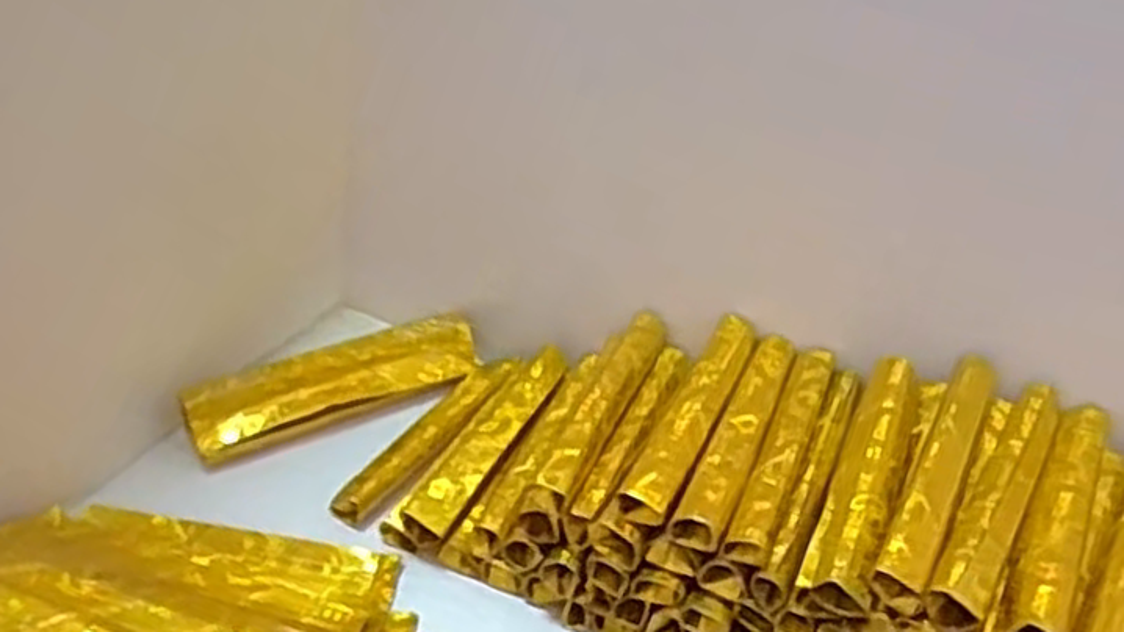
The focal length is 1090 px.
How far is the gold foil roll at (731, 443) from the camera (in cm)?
46.5
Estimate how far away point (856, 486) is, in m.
0.420
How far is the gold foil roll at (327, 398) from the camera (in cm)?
55.1
